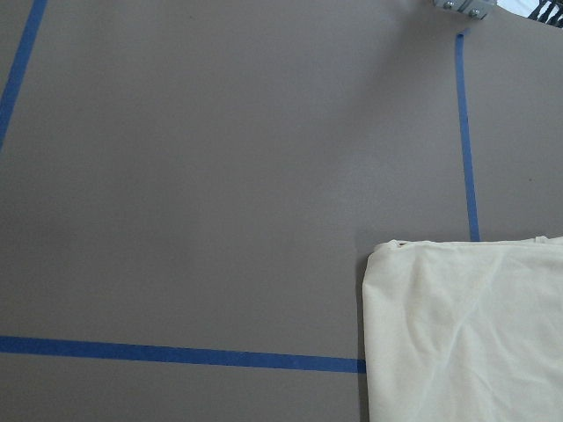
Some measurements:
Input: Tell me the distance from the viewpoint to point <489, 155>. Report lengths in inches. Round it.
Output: Close to 16 inches.
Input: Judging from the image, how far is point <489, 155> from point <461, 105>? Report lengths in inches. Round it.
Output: Approximately 2 inches.
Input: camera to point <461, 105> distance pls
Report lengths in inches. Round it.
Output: 16 inches, roughly.
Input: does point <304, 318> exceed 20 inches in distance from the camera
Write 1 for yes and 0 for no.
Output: 0
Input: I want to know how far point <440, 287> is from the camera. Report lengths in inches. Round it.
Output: Roughly 14 inches.
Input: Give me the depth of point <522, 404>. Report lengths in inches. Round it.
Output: Its depth is about 13 inches.
